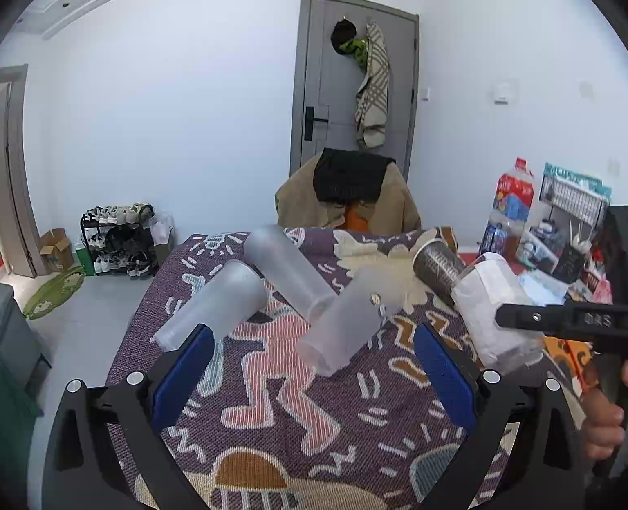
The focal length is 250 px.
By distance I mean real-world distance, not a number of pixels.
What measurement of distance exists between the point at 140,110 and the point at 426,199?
6.920 ft

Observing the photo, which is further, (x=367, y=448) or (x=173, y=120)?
(x=173, y=120)

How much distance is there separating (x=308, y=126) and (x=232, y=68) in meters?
0.67

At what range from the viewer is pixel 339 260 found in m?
0.52

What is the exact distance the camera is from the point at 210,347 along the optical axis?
0.11 metres

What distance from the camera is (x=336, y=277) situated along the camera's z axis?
0.47m

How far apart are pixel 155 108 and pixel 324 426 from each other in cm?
190.3

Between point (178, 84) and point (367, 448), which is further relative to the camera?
point (178, 84)

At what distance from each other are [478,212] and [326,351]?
1.26 metres

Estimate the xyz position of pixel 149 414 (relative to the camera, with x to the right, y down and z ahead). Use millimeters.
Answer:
(-51, 49, 54)

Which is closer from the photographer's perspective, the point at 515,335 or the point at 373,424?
the point at 515,335

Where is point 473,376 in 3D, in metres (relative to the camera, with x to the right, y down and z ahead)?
(0.056, 0.043, 0.068)

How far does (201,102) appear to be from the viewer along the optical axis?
1.31 m

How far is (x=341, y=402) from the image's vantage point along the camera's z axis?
0.809 feet

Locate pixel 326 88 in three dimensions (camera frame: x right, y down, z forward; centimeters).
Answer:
(8.4, -110.7, 140.2)

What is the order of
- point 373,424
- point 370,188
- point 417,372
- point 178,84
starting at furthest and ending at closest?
point 178,84
point 370,188
point 417,372
point 373,424

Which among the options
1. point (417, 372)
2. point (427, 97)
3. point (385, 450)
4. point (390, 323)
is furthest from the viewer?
point (427, 97)

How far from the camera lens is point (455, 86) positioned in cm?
107.4

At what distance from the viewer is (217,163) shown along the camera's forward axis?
153.9 cm

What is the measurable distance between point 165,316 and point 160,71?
5.743ft

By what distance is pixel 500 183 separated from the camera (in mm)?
529

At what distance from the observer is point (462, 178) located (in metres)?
1.21

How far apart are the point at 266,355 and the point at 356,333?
118 millimetres
